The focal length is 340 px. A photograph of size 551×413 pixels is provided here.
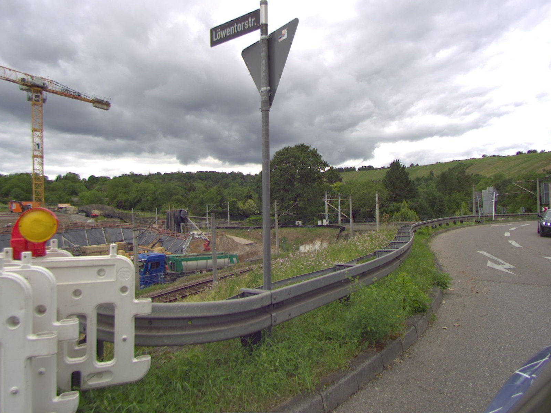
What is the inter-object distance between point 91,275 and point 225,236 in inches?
1085

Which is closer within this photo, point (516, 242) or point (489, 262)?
point (489, 262)

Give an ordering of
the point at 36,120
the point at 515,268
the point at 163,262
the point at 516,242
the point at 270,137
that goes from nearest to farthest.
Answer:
the point at 270,137 < the point at 515,268 < the point at 516,242 < the point at 163,262 < the point at 36,120

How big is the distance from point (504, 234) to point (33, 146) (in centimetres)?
7368

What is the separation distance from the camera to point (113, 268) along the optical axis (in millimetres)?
42453

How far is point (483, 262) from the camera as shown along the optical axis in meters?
9.81

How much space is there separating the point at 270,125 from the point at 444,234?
18.5m

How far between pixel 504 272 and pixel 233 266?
26.4 metres

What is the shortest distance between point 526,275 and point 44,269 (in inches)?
1920

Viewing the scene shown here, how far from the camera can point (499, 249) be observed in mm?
12781

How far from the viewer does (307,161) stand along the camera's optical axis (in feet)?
254

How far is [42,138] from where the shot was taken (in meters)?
63.3

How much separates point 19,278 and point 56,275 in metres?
6.94

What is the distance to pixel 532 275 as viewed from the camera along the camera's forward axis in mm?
7860

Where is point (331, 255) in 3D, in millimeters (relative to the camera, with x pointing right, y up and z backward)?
(1207, -1031, -7524)

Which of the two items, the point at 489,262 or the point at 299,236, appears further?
the point at 299,236

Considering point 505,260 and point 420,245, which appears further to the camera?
point 420,245

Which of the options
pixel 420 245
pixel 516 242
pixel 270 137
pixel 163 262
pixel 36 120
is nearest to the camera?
pixel 270 137

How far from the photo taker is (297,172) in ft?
252

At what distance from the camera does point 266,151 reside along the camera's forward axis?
3.38m

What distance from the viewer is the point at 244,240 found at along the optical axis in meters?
66.7

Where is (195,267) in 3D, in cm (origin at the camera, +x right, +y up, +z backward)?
(-800, -582, -3358)

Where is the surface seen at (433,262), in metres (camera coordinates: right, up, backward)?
(3.64, -1.24, -8.22)
